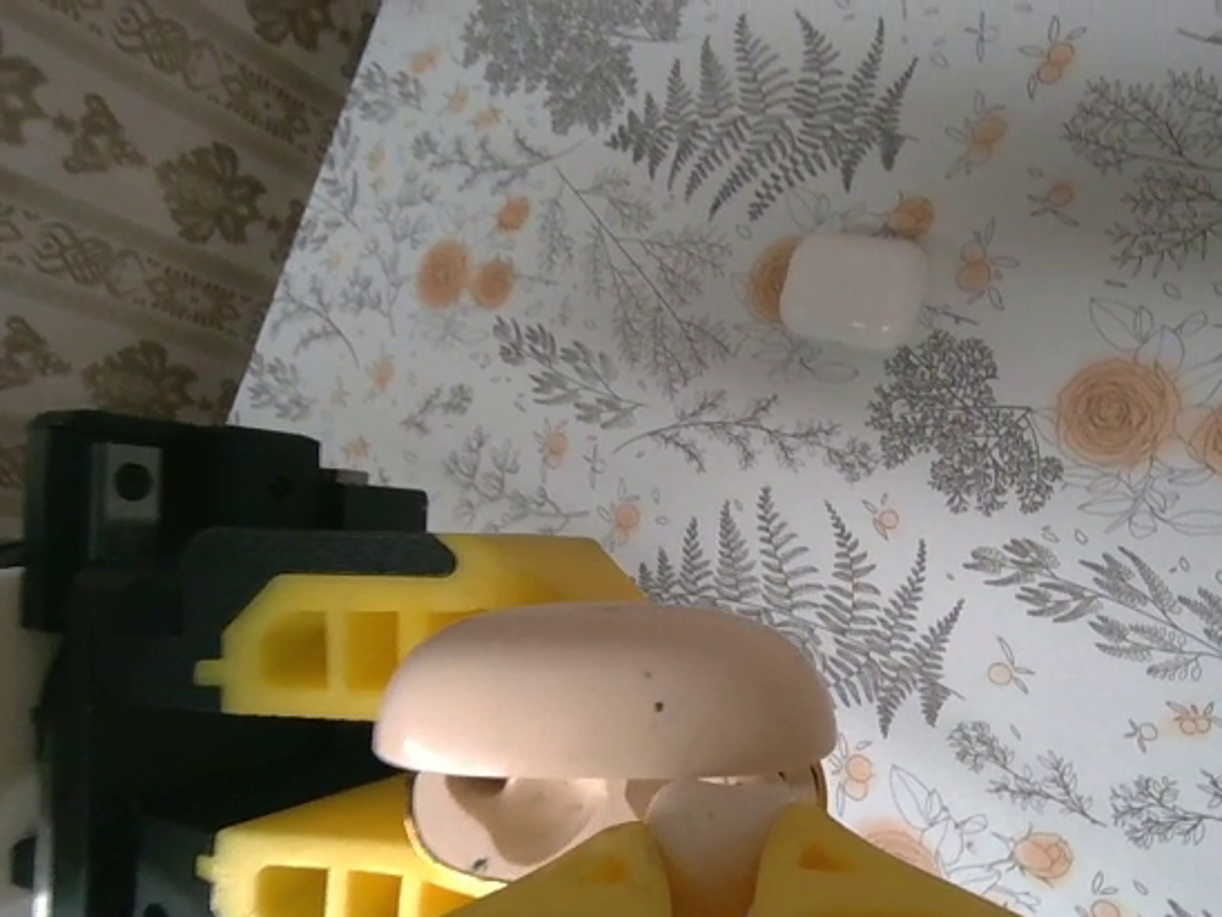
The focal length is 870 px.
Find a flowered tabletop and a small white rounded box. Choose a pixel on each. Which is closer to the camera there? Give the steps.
Flowered tabletop: pixel (1136, 581), depth ≈ 30.6 cm
Small white rounded box: pixel (852, 291), depth ≈ 35.0 cm
Compare the depths: 30.6 < 35.0
Closer to the camera: flowered tabletop
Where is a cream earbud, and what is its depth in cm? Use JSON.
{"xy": [708, 866], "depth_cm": 8.4}
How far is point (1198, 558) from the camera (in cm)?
29.7
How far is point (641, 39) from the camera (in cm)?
44.3
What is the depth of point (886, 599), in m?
0.348
